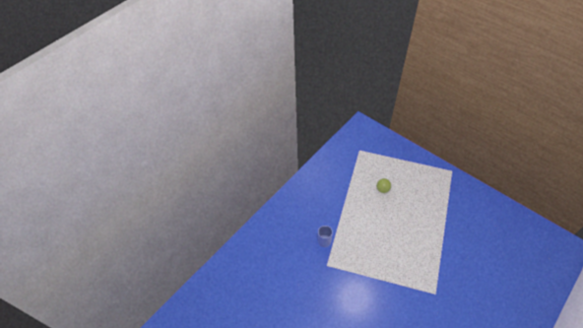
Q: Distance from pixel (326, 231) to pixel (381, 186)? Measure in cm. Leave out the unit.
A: 21
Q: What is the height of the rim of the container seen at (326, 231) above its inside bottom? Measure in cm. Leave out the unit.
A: 5
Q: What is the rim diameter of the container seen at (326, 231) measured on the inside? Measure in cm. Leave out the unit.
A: 4
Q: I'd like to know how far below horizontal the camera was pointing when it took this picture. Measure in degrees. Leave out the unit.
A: 53
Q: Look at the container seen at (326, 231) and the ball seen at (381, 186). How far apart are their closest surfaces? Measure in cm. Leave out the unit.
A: 20
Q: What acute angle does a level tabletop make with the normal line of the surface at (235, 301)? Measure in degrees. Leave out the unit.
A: 90
